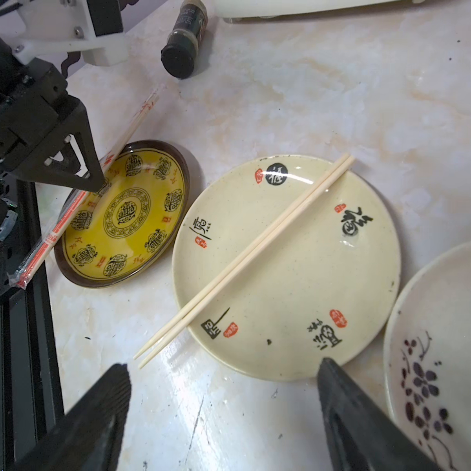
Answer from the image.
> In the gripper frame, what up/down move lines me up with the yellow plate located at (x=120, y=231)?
down: 1.2 inches
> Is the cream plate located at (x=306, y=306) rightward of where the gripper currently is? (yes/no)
yes
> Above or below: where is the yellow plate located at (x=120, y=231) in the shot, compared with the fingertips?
above
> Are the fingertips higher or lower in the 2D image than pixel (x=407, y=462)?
higher
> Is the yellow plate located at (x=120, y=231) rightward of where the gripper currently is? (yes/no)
no
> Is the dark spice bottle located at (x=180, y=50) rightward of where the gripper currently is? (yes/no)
no
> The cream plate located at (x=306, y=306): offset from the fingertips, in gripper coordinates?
right: 2.1 inches, then down: 1.3 inches, then forward: 2.8 inches
